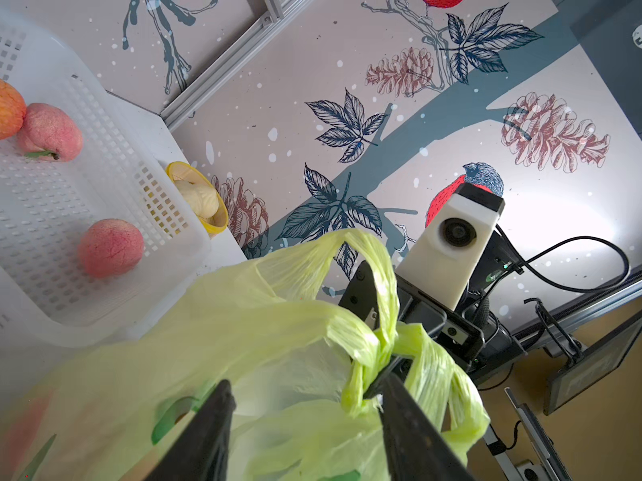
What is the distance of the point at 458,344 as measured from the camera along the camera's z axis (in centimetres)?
20.9

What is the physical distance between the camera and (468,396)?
15.4 cm

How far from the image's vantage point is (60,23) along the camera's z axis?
1.482 ft

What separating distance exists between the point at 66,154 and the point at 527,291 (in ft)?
3.19

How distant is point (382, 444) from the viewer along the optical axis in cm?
14.0

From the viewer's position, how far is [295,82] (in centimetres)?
74.2

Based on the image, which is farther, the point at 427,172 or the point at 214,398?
the point at 427,172

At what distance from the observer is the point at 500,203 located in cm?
18.2

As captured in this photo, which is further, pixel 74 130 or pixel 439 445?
pixel 74 130

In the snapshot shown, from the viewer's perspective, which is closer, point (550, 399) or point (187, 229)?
point (187, 229)

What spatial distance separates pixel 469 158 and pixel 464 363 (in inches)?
25.23

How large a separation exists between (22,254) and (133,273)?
0.12 metres

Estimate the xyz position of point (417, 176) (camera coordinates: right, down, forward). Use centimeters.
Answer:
(25.1, -15.9, 73.3)

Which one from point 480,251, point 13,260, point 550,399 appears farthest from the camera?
point 550,399

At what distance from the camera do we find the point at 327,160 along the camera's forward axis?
0.76 metres

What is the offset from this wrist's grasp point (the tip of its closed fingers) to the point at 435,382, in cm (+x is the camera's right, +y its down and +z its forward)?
(6.4, 2.0, 4.9)

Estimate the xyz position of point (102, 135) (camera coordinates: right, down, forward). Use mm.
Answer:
(-316, -142, 367)

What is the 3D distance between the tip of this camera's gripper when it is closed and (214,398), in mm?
31

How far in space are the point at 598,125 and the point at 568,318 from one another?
431 mm

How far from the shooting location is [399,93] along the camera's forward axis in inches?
28.10

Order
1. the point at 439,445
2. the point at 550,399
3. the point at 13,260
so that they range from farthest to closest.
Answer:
the point at 550,399 > the point at 13,260 > the point at 439,445

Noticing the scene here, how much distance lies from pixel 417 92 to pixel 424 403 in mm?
740

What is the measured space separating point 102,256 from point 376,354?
32.5cm

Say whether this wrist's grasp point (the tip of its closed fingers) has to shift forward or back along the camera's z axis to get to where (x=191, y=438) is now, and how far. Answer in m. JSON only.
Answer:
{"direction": "back", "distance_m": 0.029}

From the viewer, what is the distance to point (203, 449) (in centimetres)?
6.7

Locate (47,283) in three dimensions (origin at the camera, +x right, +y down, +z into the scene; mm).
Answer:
(-292, 44, 270)

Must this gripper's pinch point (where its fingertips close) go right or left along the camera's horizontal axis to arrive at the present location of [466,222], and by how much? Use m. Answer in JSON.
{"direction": "right", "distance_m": 0.095}
